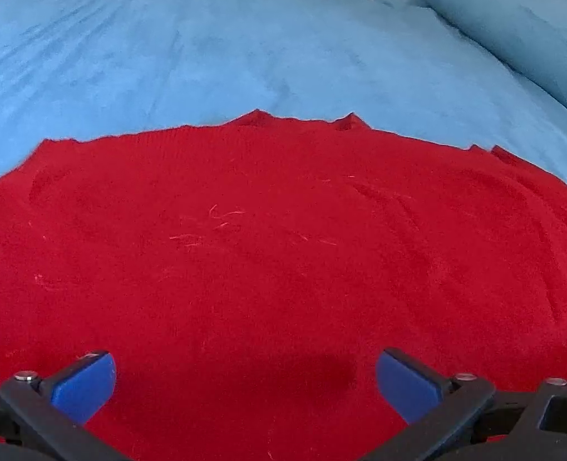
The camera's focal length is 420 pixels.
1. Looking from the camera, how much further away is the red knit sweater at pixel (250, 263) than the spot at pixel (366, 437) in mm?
54 mm
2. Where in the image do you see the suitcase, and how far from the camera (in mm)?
There isn't a suitcase in this view.
